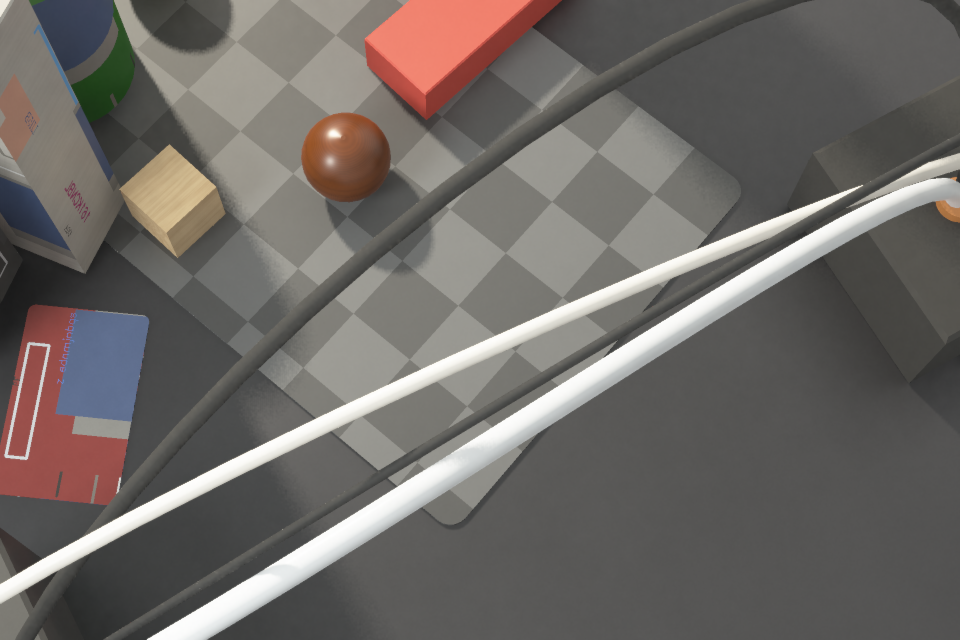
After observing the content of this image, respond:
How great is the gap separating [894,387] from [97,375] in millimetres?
349

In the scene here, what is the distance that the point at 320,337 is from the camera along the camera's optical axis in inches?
27.10

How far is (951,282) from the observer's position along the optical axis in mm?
641

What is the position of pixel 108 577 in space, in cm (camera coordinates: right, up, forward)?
(-15.5, -10.8, 65.4)

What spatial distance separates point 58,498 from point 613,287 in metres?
0.328

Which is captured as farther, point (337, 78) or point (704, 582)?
point (337, 78)

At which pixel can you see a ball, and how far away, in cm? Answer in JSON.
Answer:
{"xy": [346, 157], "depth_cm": 67.6}

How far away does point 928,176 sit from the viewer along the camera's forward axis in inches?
18.70

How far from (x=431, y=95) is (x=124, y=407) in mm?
194

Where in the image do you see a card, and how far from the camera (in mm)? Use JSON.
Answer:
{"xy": [72, 404], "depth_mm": 677}

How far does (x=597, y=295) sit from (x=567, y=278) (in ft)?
0.882

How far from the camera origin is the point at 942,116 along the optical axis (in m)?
0.666

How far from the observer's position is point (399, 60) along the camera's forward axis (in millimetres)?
705

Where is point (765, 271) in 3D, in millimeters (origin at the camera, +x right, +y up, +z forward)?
(96, 16, 527)

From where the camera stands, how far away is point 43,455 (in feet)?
2.198

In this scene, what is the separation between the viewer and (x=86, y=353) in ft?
2.248

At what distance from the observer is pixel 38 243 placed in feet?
2.232

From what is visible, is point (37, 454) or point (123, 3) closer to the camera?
point (37, 454)
